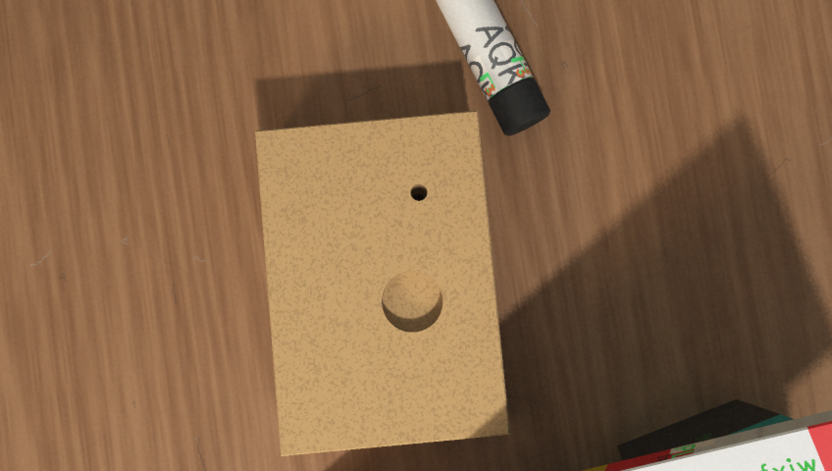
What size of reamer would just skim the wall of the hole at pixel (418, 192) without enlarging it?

~0.2 in.

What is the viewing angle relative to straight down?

~4 deg.

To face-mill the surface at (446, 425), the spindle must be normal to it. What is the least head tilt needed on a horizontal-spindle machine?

~90 deg.

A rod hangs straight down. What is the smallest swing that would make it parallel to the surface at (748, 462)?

~64 deg.

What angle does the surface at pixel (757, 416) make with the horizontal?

~90 deg.

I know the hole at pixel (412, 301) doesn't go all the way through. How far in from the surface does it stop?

~0.2 in.

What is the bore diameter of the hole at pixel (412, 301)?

~0.8 in.

